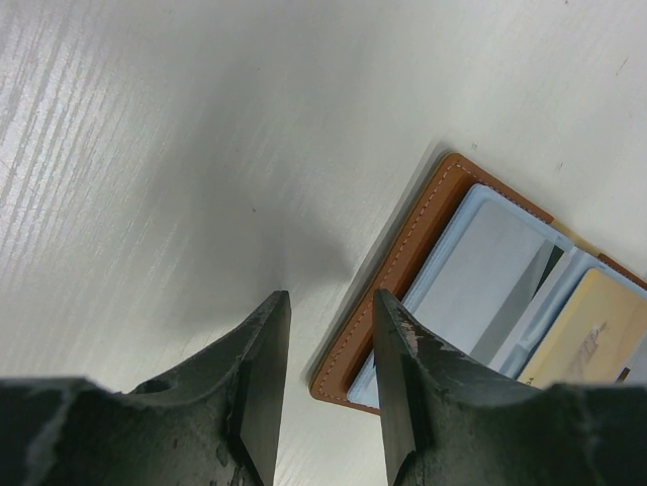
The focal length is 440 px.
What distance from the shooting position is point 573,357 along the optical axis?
197 millimetres

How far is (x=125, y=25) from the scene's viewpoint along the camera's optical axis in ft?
0.369

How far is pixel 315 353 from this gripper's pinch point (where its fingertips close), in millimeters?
27

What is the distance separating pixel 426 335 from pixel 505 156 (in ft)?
0.310

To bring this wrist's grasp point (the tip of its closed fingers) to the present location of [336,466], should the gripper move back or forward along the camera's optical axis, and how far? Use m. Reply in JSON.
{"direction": "forward", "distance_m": 0.037}

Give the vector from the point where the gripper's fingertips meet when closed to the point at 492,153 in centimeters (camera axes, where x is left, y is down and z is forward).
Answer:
(-6.1, -5.2, 1.1)

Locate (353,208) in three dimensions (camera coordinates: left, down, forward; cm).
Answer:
(-1.0, -1.2, 14.9)

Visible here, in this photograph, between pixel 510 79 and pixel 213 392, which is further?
pixel 510 79

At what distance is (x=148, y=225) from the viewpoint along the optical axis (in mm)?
130

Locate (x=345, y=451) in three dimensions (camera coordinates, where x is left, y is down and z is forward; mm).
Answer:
(-9, 88, 185)

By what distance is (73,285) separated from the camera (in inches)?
5.07

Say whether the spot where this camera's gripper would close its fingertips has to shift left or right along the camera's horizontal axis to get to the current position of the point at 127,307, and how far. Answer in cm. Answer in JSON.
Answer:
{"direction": "left", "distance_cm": 6.3}

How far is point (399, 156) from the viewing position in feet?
0.488

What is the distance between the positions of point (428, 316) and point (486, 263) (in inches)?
1.17

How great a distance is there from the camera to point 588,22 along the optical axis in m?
0.156

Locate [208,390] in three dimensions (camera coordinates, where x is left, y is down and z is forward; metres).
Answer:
(0.018, 0.023, 0.069)

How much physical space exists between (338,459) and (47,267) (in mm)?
134

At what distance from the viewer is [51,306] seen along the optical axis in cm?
12.8

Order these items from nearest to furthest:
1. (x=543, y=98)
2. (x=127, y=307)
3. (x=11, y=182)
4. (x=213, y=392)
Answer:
(x=213, y=392) < (x=11, y=182) < (x=127, y=307) < (x=543, y=98)

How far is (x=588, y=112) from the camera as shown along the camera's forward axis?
0.169 metres

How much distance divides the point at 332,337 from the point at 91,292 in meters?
0.082

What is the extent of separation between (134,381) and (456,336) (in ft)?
0.386

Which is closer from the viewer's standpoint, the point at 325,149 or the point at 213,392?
the point at 213,392

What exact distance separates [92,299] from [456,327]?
128 millimetres

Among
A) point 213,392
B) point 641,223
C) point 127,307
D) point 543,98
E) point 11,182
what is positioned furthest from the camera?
point 641,223

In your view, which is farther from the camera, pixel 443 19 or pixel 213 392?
pixel 443 19

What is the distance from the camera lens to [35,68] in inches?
4.31
